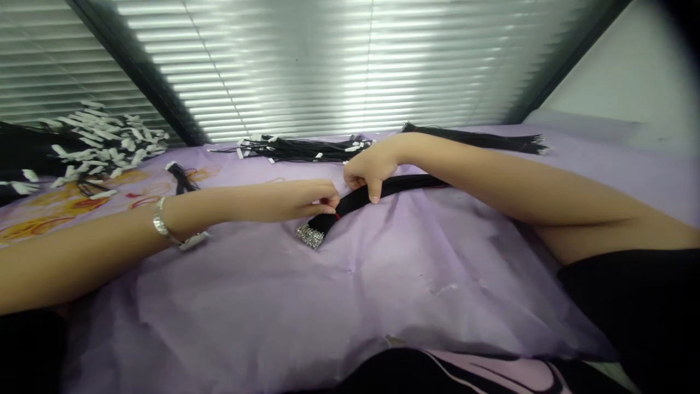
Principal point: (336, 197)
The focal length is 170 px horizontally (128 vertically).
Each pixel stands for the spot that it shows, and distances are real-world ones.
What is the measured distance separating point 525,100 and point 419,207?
2.311 ft

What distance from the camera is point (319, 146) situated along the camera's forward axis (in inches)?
17.08

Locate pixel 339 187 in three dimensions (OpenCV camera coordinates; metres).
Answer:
(0.005, -0.023, 0.307)

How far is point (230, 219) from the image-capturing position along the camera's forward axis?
15.4 cm

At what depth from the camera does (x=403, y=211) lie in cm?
22.9

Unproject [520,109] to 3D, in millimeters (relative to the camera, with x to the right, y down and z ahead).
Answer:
(594, -374, 553)

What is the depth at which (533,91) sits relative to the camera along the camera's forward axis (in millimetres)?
513

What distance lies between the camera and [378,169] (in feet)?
0.686

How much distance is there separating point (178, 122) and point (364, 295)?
27.44 inches

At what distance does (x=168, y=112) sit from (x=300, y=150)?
38.8 cm

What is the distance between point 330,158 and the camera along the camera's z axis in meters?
0.393

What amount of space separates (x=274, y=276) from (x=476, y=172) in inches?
9.44

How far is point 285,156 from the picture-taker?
41.2cm

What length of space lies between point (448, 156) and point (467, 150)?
1.9 cm

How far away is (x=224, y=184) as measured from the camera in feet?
1.057

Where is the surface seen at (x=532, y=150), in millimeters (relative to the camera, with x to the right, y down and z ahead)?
(424, -132, 371)

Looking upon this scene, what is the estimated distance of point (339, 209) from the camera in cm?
23.1
